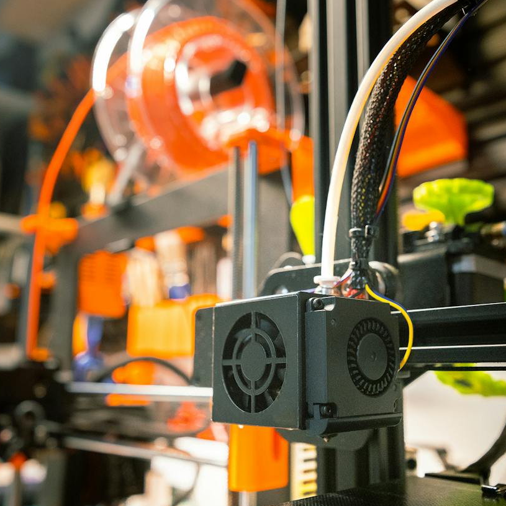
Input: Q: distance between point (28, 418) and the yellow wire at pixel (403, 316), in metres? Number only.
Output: 0.355
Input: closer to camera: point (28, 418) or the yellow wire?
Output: yellow wire
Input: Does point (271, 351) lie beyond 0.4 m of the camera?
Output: No
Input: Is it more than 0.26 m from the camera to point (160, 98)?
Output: Yes
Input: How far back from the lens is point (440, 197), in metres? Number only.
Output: 0.338
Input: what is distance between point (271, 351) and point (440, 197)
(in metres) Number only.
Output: 0.133
